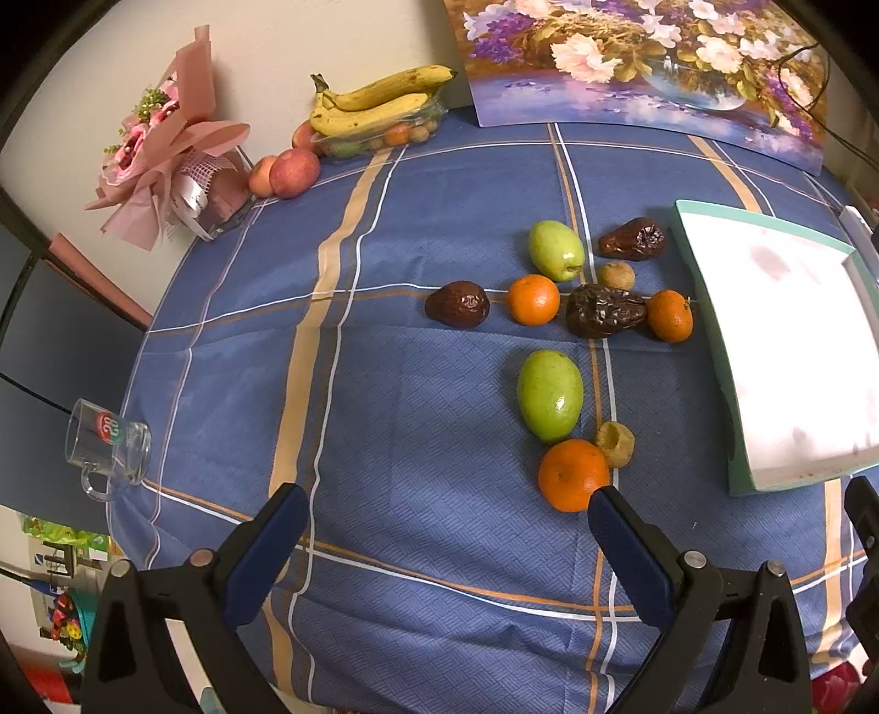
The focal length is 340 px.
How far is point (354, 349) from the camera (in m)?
0.252
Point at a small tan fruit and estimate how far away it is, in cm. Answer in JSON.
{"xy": [618, 273], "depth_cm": 19.9}
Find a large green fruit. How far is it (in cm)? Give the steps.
Position in the image: (550, 383)
Edges: (550, 350), (550, 443)
Apparent size = 443 - 350 = 93 px
Physical size ≈ 5.1 cm
Depth = focal length * physical size / apparent size = 340 * 5.1 / 93 = 18.6 cm
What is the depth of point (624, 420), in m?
0.183
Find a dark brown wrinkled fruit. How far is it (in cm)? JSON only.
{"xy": [459, 303], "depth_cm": 21.2}
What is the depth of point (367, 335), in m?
0.253
